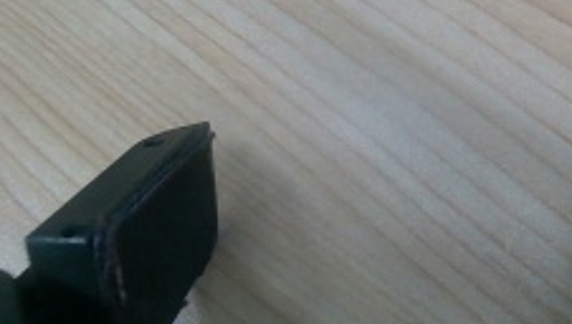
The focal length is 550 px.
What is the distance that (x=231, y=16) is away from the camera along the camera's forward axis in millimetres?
130

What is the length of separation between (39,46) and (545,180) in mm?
114

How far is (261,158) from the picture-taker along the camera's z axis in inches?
4.46

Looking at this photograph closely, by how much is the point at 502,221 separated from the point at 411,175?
20mm

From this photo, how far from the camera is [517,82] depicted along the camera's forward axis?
0.368 ft

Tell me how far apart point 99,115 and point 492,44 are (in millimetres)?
86

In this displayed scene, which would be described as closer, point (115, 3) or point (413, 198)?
point (413, 198)

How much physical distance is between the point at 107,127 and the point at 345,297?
0.199 ft

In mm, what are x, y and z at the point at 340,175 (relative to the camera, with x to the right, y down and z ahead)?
(11, 3, 109)

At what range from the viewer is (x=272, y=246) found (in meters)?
0.105

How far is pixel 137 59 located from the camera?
12.8 centimetres

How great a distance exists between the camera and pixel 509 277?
96 mm

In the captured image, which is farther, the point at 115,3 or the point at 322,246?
the point at 115,3

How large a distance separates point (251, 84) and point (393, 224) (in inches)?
1.71

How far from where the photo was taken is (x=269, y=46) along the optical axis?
125 millimetres

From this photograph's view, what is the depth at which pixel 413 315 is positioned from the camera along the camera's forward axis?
9.6 centimetres

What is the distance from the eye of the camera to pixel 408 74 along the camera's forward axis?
117mm

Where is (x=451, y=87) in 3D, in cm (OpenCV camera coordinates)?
(3.6, -1.6, 11.4)

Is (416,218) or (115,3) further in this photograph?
(115,3)

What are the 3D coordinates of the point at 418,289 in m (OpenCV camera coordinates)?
(0.024, 0.023, 0.097)

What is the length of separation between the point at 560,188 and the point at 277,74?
6.4 centimetres
